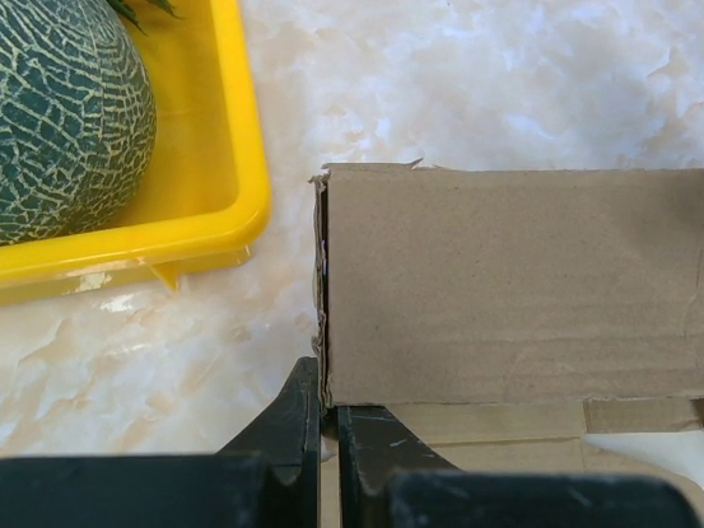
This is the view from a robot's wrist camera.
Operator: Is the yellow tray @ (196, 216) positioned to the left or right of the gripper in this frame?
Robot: Left
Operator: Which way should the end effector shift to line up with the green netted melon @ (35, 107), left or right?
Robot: Left
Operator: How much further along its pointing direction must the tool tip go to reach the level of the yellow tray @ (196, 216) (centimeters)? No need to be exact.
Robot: Approx. 5 cm
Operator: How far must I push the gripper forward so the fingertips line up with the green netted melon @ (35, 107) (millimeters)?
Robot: Approx. 59 mm
